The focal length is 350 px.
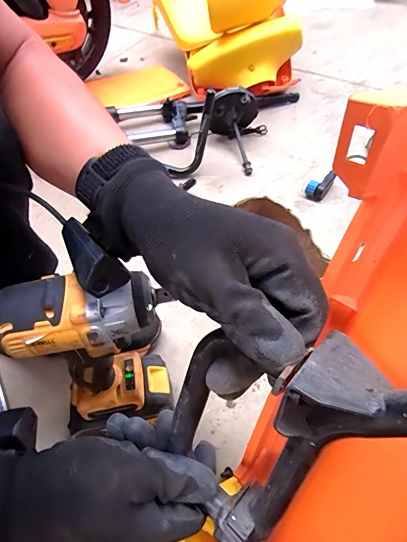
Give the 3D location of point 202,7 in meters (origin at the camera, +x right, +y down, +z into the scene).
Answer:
(-0.004, -0.763, 1.029)

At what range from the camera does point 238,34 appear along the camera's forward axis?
0.94 m

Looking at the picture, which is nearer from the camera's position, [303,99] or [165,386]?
[165,386]

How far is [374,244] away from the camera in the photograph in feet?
0.69

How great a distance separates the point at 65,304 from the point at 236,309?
5.99 inches

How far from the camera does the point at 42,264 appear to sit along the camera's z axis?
391mm

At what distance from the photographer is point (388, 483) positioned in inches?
7.33

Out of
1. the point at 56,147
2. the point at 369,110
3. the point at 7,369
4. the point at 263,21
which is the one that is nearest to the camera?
the point at 369,110

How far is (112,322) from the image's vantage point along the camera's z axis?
0.28 metres

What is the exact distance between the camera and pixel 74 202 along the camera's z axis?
2.457 ft

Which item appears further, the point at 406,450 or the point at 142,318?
the point at 142,318

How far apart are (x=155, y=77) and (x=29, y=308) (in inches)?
42.28

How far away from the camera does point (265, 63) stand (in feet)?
2.96

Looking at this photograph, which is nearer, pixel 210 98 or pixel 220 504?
pixel 220 504

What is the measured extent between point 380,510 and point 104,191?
24.3 centimetres

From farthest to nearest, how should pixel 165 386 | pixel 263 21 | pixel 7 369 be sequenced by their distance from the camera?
pixel 263 21, pixel 7 369, pixel 165 386

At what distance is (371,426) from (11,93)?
327mm

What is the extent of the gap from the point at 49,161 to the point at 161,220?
0.13 metres

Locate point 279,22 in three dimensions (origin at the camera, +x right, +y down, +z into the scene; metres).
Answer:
(0.195, -0.634, 0.905)

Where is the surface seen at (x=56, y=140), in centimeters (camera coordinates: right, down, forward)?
(-10.8, -9.6, 26.2)

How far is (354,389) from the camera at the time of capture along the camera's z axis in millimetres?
156

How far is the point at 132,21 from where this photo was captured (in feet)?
5.67

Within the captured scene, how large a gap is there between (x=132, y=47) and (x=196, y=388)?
5.024ft
